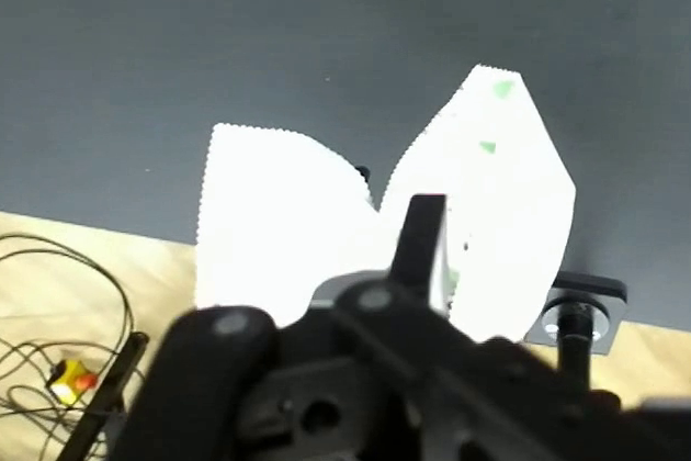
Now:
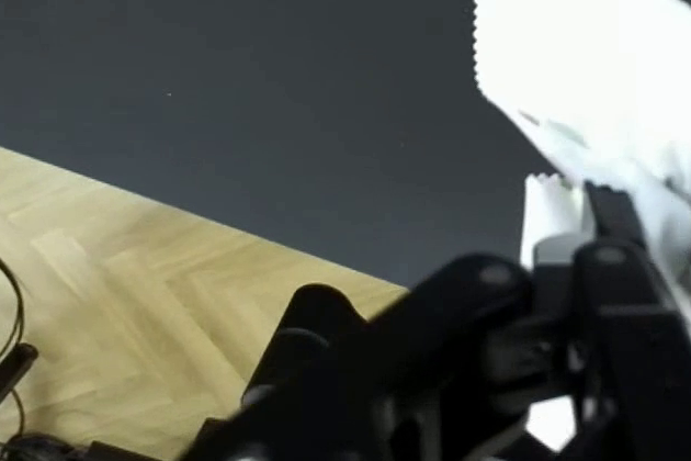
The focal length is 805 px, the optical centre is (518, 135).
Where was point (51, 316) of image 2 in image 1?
[151, 307]
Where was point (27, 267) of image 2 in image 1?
[124, 269]
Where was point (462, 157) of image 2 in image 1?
hidden
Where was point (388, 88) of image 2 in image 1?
hidden
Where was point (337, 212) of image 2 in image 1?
hidden
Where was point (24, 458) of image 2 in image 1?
hidden
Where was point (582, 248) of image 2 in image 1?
on the gripper
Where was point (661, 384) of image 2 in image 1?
on the gripper
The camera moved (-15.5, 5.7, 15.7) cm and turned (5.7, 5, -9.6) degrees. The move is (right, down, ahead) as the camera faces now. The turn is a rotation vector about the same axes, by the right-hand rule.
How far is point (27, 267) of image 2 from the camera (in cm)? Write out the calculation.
Match in image 1: (124, 269)
Lens distortion: small
Without the rotation = (124, 269) rotated by (-5.7, -5, 9.6) degrees = (-1, 282)
Parallax in x = -1 - 27 = -28 px
Pixels from centre = -1 - 518 = -519 px
Depth = (focal length * move right - pixels from centre * move ahead) / parallax = (805 * (-15.5) - (-519) * 15.7) / (-28) = (-12477.5 - (-8148.3)) / (-28) = -4329.2 / (-28) = 154.6 cm
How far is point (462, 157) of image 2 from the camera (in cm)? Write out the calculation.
Match in image 1: hidden, so can't triangulate
Depth by eye ≈ 44.8 cm
